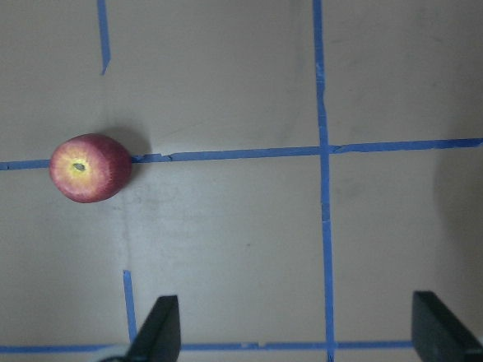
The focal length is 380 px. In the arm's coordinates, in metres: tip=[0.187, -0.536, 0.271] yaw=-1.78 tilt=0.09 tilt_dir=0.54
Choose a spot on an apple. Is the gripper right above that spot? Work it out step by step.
Apple: pixel (90, 166)
Going straight down, the gripper lands at: (291, 202)
Offset right in the image: about -0.204 m
Offset up in the image: about 0.051 m
Image right, in the arm's axes = (cos(yaw), sin(yaw)) = (cos(-1.78), sin(-1.78)) = (-0.208, -0.978)
Image up, in the arm's axes = (-sin(yaw), cos(yaw)) = (0.978, -0.208)
Move = offset right * image right + offset up * image up = -0.204 * (-0.208, -0.978) + 0.051 * (0.978, -0.208) = (0.092, 0.189) m
Target = tip + move = (0.187, -0.536) + (0.092, 0.189) = (0.279, -0.347) m
Length of the move = sqrt(0.092^2 + 0.189^2) = 0.210 m
Lined up (within 0.02 m)? 0.210 >= 0.02, so no
